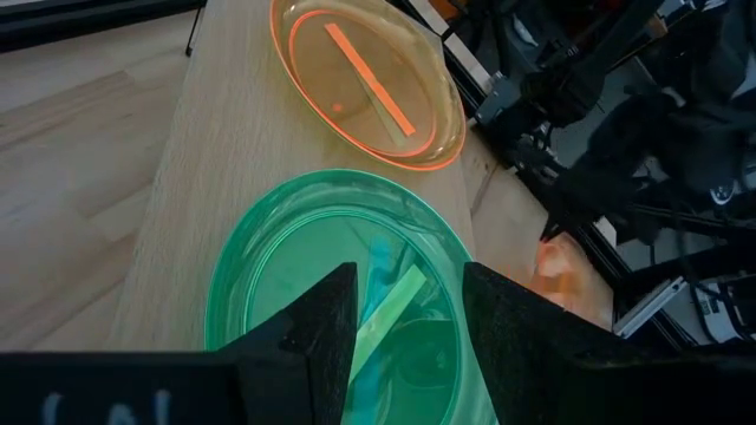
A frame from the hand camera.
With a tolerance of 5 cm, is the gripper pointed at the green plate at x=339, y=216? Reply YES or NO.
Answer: YES
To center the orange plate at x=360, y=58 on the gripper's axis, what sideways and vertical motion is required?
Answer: left: 2.5 cm; up: 6.9 cm
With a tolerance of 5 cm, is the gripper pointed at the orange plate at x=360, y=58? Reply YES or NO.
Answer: NO
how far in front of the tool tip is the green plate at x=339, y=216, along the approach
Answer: 9.0 cm
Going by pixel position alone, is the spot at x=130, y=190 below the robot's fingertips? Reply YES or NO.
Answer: NO
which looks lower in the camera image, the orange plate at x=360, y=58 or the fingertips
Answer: the fingertips
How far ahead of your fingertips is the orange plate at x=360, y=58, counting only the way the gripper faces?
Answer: 19.7 cm
